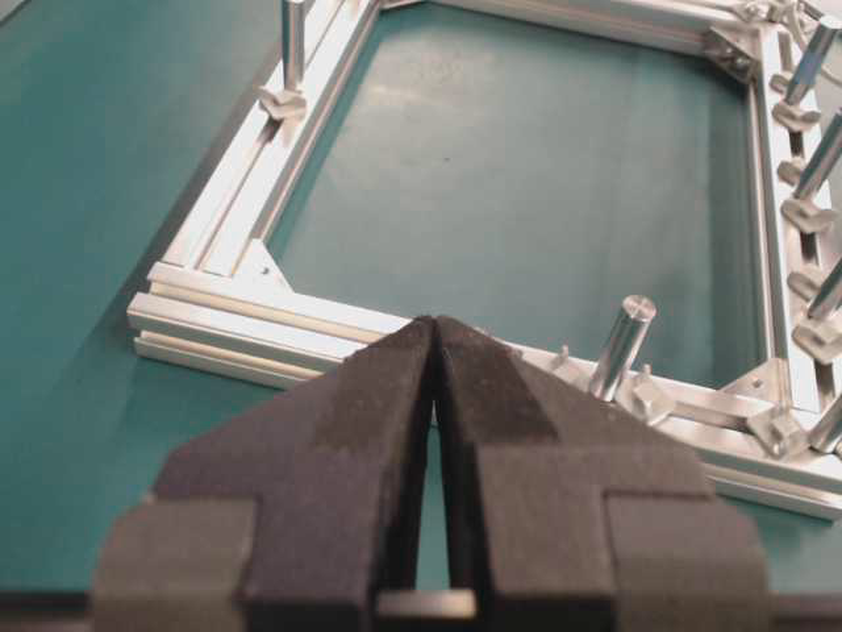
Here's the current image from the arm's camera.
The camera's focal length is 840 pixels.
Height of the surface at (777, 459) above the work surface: 30 millimetres
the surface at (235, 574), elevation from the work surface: 243 millimetres
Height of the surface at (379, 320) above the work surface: 23 millimetres
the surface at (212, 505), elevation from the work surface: 241 millimetres
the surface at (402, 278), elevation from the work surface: 0 millimetres
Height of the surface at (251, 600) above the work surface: 243 millimetres
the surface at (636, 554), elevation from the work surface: 245 millimetres
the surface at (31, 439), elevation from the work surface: 0 millimetres
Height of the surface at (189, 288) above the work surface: 24 millimetres
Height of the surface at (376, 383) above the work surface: 225 millimetres
